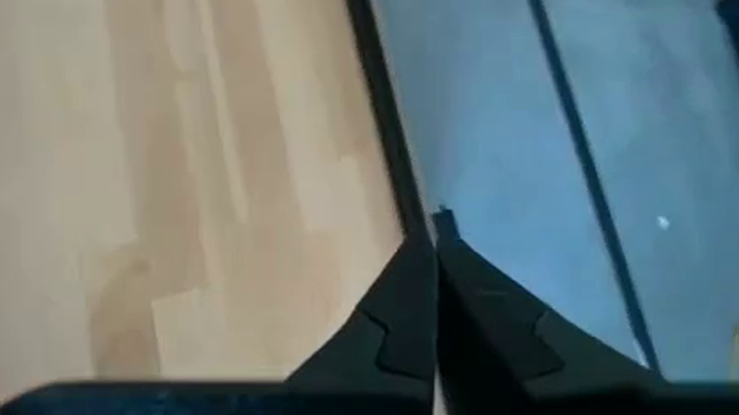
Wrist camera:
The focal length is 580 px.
I'm wondering how far point (117, 176) is from point (348, 18). Use mm.
286mm
At what distance from the camera does point (117, 176) appear (mm)?
472mm
nearer the camera? point (605, 87) or point (335, 320)
point (335, 320)
point (617, 151) further than 3000mm from cam
no
What depth would a depth sensor at the camera report for point (348, 18) (mm)?
602mm
Tell me the distance from the viewpoint to point (608, 101). Use mm.
2063mm
how far is point (608, 101) from point (401, 234) in real life
Use mm.
1754mm
How far away from the viewer does point (401, 234) sit (mm)?
578mm
